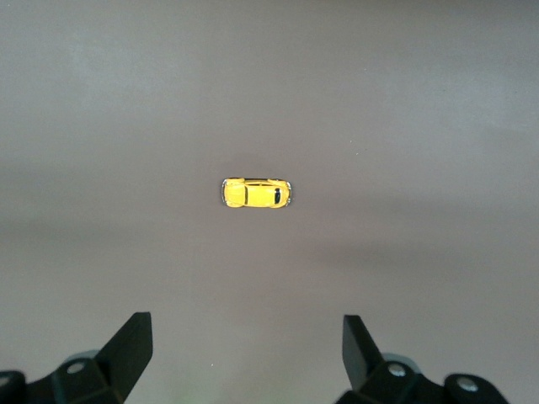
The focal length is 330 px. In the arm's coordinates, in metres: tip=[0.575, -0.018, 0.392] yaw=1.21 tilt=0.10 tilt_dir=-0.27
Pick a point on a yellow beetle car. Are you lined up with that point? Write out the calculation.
Yellow beetle car: pixel (253, 193)
Going straight down, the gripper lands at: (260, 193)
Error right in the image ≈ -0.010 m
Error up in the image ≈ 0.001 m
Image right, in the arm's axes = (cos(yaw), sin(yaw)) = (cos(1.21), sin(1.21)) = (0.353, 0.936)
Image up, in the arm's axes = (-sin(yaw), cos(yaw)) = (-0.936, 0.353)
Move = error right × image right + error up × image up = -0.010 × (0.353, 0.936) + 0.001 × (-0.936, 0.353) = (-0.004, -0.009) m
New position = tip + move = (0.575, -0.018) + (-0.004, -0.009) = (0.571, -0.027) m
Distance to move = √((-0.004)² + (-0.009)²) = 0.010 m
Lined up (within 0.02 m)? 0.010 < 0.02, so yes
